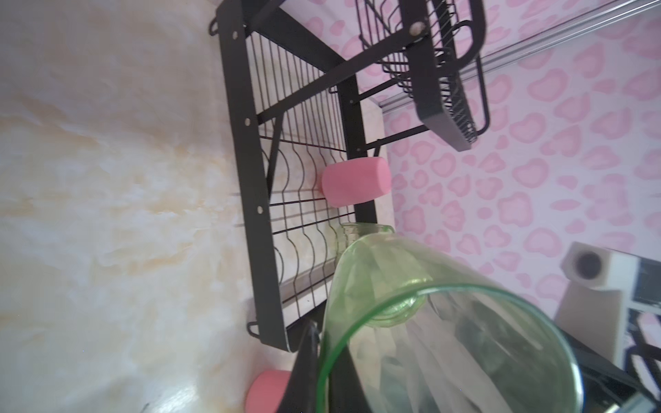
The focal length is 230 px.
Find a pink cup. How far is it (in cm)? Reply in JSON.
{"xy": [356, 179], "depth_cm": 37.9}
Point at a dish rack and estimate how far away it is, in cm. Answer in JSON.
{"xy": [294, 98], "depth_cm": 22.5}
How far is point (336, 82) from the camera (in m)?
0.198
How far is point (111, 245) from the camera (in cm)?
20.5
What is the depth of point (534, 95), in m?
0.589
